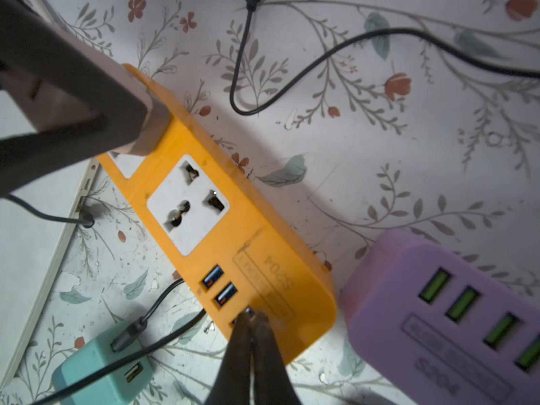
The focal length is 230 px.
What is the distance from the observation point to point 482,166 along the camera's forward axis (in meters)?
0.108

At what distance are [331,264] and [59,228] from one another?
0.602 feet

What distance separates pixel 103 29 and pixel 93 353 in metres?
0.203

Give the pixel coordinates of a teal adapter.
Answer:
(98, 365)

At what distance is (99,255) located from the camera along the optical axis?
154 millimetres

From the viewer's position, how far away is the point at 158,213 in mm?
108

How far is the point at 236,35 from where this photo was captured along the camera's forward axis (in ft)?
0.433

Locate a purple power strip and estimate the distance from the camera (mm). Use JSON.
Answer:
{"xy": [457, 316], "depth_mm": 84}

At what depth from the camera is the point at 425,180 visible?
4.45 inches

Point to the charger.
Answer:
[155, 115]

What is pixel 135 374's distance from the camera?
0.133 m

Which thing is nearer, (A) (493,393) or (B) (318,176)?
(A) (493,393)

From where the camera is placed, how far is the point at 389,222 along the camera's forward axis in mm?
116

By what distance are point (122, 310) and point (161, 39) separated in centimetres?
17.4

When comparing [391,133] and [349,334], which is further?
[391,133]

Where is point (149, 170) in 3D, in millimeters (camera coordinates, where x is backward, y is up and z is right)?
(-109, 15, -61)

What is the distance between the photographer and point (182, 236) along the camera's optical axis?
104 mm

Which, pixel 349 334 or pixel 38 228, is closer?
pixel 349 334

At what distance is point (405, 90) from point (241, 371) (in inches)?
5.13

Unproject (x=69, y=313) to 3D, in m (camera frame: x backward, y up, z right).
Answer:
(-0.160, -0.078, -0.153)
